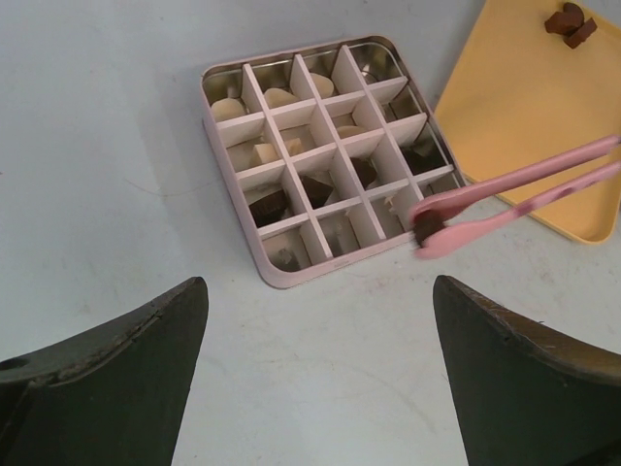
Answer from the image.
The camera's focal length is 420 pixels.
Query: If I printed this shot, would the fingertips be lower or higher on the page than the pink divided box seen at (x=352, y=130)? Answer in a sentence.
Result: The fingertips are lower in the shot.
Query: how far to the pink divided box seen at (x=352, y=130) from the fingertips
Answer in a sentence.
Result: The Euclidean distance from the gripper fingertips to the pink divided box is 25.8cm.
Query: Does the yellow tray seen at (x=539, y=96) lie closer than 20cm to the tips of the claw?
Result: No
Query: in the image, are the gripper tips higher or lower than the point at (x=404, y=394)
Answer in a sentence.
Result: In the image, the gripper tips appear higher than the point at (x=404, y=394).
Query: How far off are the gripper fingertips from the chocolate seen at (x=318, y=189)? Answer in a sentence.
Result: The straight-line distance between the gripper tips and the chocolate seen at (x=318, y=189) is 20.8cm.
